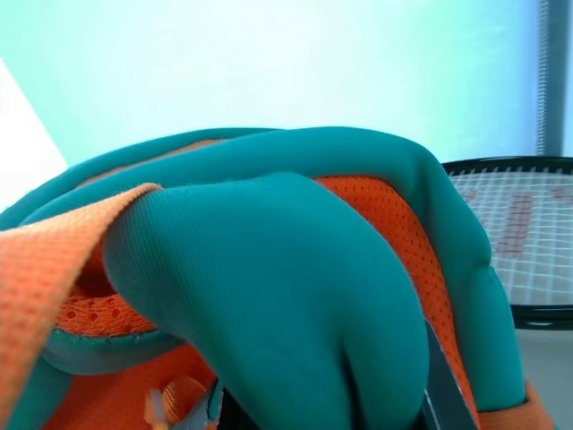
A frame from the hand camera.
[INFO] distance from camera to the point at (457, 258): 10.0cm.
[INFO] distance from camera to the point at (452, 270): 10.1cm.
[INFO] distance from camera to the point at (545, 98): 58.5cm.
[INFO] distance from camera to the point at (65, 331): 7.7cm.
